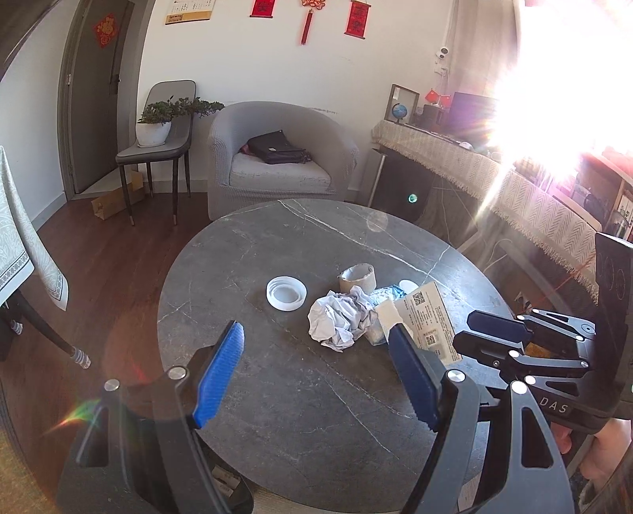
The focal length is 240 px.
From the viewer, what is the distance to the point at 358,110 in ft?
4.71

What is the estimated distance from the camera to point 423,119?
1422mm

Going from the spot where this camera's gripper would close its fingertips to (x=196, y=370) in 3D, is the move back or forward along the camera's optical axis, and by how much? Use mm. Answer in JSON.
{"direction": "back", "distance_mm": 55}

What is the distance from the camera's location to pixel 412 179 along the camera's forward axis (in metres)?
1.53

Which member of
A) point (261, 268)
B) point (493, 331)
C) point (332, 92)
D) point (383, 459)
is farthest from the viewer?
point (332, 92)

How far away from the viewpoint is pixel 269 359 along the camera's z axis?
187 mm

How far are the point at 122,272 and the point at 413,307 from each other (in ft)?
3.79

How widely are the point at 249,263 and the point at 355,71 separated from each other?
1.64 m

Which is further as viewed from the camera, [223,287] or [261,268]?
[261,268]

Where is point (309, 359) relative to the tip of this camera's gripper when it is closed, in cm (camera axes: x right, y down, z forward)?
(-0.4, 4.8, 6.5)

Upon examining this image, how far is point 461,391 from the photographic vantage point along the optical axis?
0.200 ft

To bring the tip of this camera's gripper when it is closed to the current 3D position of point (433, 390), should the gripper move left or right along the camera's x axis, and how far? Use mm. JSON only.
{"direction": "right", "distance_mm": 40}

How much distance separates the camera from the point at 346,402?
0.17 m

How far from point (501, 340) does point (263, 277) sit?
0.23 meters

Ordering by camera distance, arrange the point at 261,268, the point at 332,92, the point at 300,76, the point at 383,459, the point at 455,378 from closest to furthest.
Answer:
the point at 455,378 < the point at 383,459 < the point at 261,268 < the point at 300,76 < the point at 332,92

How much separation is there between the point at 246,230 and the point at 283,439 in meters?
0.27

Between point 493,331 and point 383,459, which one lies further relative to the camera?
point 493,331

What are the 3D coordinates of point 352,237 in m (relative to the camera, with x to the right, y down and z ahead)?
(0.059, -0.037, 0.371)

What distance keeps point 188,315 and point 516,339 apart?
0.28 meters

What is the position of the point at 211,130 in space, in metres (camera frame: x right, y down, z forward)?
(-0.440, -0.563, 0.863)

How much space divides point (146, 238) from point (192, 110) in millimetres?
762

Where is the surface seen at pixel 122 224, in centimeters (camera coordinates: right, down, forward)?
(-115.6, -22.6, 111.1)

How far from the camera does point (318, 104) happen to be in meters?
1.37

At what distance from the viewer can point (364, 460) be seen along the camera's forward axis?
12.9cm

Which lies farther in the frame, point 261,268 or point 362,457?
point 261,268

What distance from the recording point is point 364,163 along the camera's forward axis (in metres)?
1.67

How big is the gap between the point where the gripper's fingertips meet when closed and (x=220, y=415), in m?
0.10
